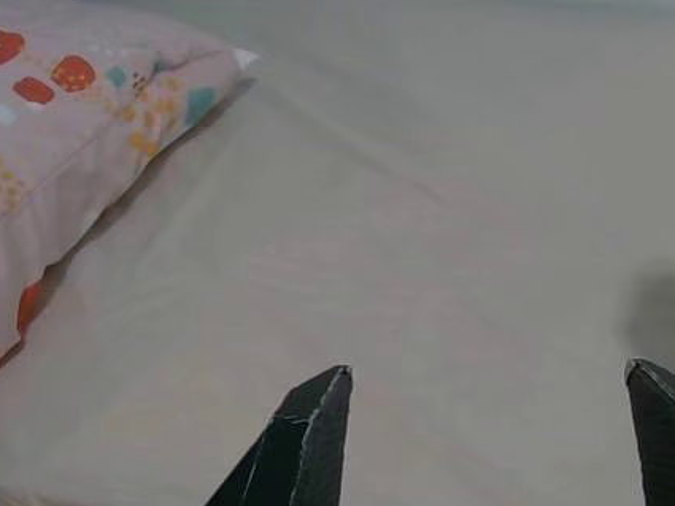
i need the depth for pixel (x=105, y=138)
54.4 centimetres
Please verify whether the lens is less than 30 centimetres from pixel (x=243, y=95).
Nope
Pixel (x=151, y=70) or pixel (x=609, y=343): which one is nearer the camera?
Pixel (x=609, y=343)
What's the z-distance of pixel (x=497, y=297) from the camera?
46.2 centimetres
How far away from the viewer does pixel (x=105, y=265) sit?
52.8 centimetres
